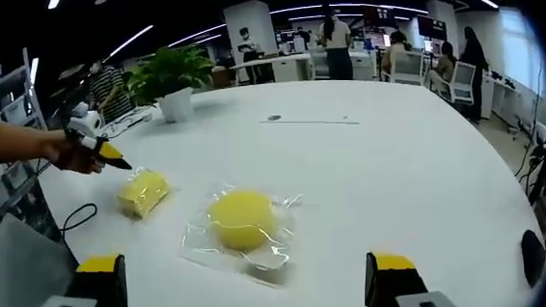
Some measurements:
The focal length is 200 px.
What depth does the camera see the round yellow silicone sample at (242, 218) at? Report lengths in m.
around 0.237 m

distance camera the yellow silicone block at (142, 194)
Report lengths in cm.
around 32.8 cm

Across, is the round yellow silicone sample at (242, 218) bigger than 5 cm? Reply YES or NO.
YES

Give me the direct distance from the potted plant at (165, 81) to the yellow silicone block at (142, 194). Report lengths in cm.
around 55.7 cm

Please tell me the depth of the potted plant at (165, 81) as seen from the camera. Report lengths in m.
around 0.705 m

